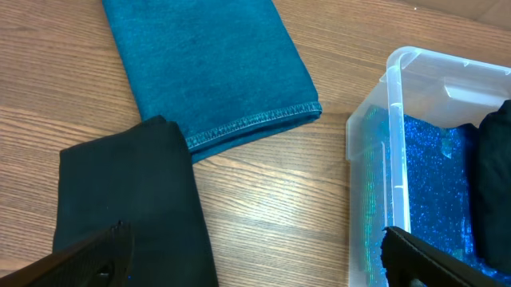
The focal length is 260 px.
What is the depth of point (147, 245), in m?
0.251
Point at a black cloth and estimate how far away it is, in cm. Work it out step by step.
Position in the image: (126, 182)
Edge pixels: (56, 230), (199, 198)
Span in the image = √((199 − 56)² + (230 − 198)²) = 147 px
True span ≈ 14.2 cm
Depth = focal length × true span ÷ span in the image = 260 × 14.2 ÷ 147 = 25.1 cm
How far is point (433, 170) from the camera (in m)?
0.314
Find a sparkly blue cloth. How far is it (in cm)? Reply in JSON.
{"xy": [439, 147], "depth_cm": 32.3}
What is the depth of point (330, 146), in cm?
37.0
